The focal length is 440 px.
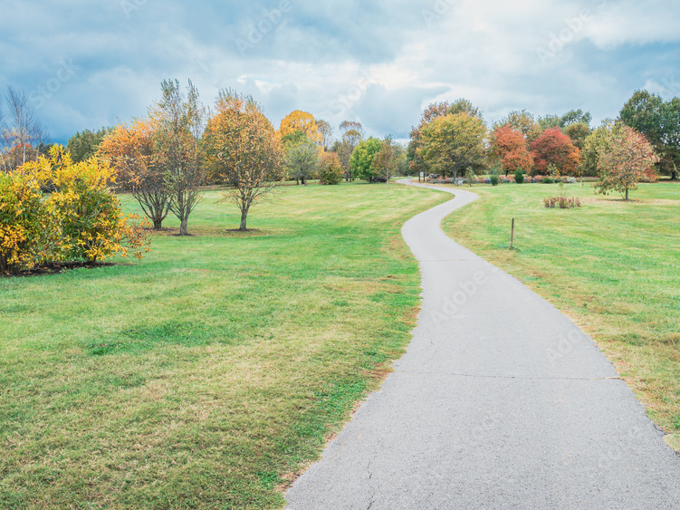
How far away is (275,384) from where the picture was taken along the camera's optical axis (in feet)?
16.5

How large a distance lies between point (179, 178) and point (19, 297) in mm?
14158

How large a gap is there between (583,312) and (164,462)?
7627mm

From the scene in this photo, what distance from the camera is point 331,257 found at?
48.1ft

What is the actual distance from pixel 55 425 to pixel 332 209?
110 feet

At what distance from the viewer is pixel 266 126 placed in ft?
73.8

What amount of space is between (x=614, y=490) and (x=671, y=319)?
18.8ft

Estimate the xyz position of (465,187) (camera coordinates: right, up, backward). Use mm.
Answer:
(16331, 8663, -55011)

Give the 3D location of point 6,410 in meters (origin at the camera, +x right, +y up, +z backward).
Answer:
(-3.05, -1.44, -4.33)

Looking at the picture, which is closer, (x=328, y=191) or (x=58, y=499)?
(x=58, y=499)

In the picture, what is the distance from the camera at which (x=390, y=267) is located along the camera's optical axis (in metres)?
13.0

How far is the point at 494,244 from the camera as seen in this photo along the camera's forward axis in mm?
17471

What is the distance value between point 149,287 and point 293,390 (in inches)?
223

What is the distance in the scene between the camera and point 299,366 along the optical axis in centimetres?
556

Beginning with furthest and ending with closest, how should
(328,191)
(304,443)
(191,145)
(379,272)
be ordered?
(328,191)
(191,145)
(379,272)
(304,443)

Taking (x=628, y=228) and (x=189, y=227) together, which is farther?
(x=189, y=227)

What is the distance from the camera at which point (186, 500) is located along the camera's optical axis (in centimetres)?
320

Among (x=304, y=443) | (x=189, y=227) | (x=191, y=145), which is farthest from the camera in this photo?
(x=189, y=227)

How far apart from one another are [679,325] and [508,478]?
226 inches

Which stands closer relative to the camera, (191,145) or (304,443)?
(304,443)

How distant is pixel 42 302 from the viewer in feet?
26.0

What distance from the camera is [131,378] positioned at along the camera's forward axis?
5129mm

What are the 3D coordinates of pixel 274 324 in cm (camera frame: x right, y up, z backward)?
(-104, -114, -727)
